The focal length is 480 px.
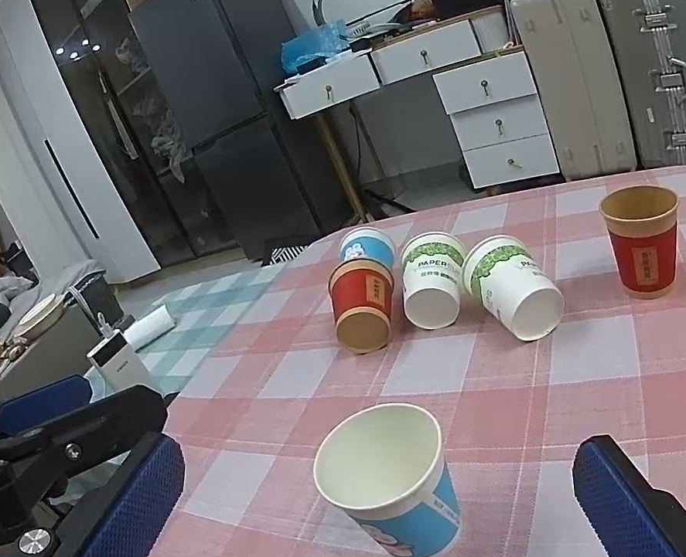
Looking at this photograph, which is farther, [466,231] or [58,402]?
[466,231]

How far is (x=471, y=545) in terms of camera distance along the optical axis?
0.810 feet

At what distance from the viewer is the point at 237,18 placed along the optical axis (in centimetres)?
182.8

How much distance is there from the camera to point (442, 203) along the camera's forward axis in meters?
2.068

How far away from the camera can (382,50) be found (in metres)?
1.619

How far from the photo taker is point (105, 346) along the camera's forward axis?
27.17 inches

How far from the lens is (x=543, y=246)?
51.2 centimetres

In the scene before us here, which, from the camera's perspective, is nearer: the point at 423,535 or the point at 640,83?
the point at 423,535

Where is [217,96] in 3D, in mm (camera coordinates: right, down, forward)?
(-567, -817, 1974)

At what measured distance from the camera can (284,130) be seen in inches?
79.17

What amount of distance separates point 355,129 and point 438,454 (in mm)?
2230

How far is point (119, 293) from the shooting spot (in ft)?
10.501

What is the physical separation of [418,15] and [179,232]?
71.59 inches

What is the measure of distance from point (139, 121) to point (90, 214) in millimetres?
852

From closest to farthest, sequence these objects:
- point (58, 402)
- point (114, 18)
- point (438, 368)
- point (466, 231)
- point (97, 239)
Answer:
point (58, 402) < point (438, 368) < point (466, 231) < point (114, 18) < point (97, 239)

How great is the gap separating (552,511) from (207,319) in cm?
86.4

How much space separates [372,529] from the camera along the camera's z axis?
0.743ft

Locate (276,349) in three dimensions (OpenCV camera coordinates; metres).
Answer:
(-0.080, 0.085, 0.563)

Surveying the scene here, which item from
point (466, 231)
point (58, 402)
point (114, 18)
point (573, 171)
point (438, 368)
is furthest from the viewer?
point (114, 18)

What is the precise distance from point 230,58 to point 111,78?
96.3 centimetres

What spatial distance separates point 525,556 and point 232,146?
2109 mm

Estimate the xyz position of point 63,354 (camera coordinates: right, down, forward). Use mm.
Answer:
(-752, 188, 1101)
